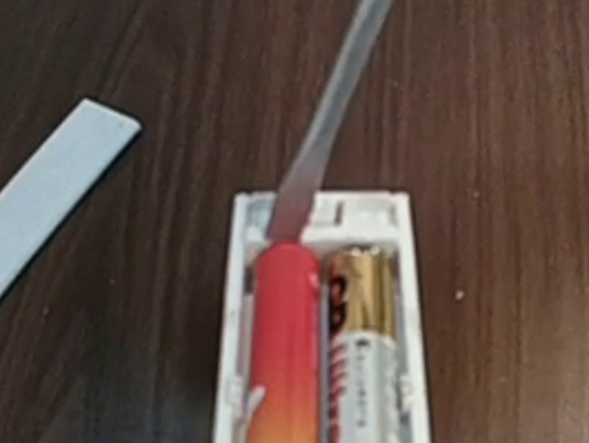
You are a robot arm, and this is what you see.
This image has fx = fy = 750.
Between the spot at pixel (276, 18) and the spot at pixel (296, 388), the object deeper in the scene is the spot at pixel (276, 18).
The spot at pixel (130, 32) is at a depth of 31 cm.
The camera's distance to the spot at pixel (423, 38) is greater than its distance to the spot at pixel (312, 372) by 19 cm.
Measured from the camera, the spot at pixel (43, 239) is 25 cm away.
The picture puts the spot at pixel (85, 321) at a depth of 23 cm.
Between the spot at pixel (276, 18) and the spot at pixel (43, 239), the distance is 13 cm.
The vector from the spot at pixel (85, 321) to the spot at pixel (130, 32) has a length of 13 cm.
